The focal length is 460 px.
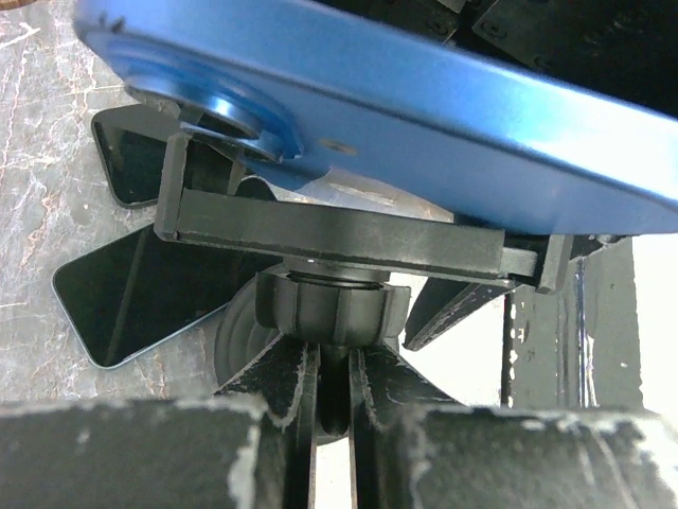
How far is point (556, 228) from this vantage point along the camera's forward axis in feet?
0.301

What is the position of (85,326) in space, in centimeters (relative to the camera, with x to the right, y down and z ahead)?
(-14.9, 4.2, 26.9)

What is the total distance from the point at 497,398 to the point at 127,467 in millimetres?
327

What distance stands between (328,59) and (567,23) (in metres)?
0.060

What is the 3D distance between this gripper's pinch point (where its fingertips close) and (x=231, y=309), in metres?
0.154

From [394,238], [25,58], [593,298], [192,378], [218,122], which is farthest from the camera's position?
[593,298]

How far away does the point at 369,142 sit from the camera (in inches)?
2.83

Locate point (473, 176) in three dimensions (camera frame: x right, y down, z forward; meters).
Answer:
(0.021, -0.012, 0.073)

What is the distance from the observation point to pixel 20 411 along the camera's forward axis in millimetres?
36

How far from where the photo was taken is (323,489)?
0.199ft

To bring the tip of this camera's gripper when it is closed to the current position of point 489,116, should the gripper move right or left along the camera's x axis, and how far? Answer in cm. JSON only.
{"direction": "right", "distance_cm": 1.9}

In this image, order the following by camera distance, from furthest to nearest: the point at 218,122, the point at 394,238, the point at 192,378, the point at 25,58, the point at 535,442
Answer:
the point at 25,58
the point at 192,378
the point at 394,238
the point at 218,122
the point at 535,442

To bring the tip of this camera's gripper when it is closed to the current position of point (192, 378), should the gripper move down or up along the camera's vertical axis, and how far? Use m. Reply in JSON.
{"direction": "down", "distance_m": 0.056}

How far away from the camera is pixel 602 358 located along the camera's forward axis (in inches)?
13.62

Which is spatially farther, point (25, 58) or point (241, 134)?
point (25, 58)

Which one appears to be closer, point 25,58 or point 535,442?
point 535,442

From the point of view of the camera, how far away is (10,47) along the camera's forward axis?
0.312 metres

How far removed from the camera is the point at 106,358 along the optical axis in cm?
26.7

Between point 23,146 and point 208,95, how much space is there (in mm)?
298

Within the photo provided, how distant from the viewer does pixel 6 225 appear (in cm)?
27.9

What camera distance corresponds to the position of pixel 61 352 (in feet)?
0.875

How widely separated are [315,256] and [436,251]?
0.026 m

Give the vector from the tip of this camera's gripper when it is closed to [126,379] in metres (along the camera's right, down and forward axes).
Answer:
(-0.125, 0.054, 0.121)

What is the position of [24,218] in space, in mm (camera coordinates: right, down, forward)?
(-194, -22, 283)

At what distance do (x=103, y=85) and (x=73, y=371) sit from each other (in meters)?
0.194

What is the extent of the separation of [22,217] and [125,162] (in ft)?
0.227

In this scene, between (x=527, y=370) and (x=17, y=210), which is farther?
(x=527, y=370)
